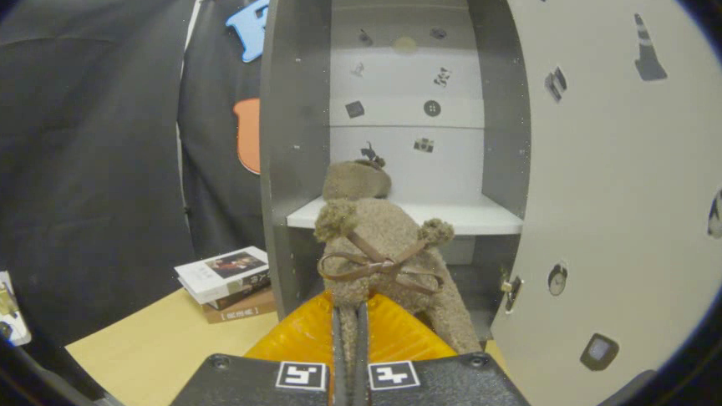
The camera's distance to the shoe cabinet at column 294, row 129 comes out to 38.8 cm.
From the look of it, the point at column 421, row 137 is 56.1 cm from the camera.
The point at column 221, row 315 has a depth from the camera of 52.2 cm.
The camera's distance to the white shelf at column 470, row 215 comes out to 40.8 cm.
Of the point at column 141, row 98 and the point at column 499, row 275, the one farther from the camera is the point at column 141, row 98.
